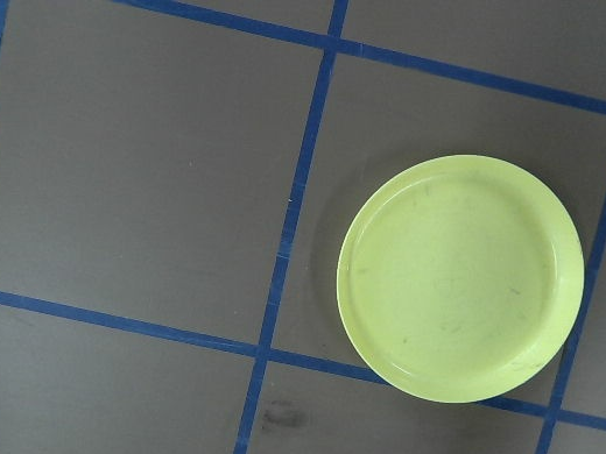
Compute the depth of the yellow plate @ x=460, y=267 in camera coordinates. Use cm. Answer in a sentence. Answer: From where the picture was taken, the yellow plate @ x=460, y=267 is about 41 cm away.
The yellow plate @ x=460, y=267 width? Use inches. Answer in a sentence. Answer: The real width of the yellow plate @ x=460, y=267 is roughly 7 in.
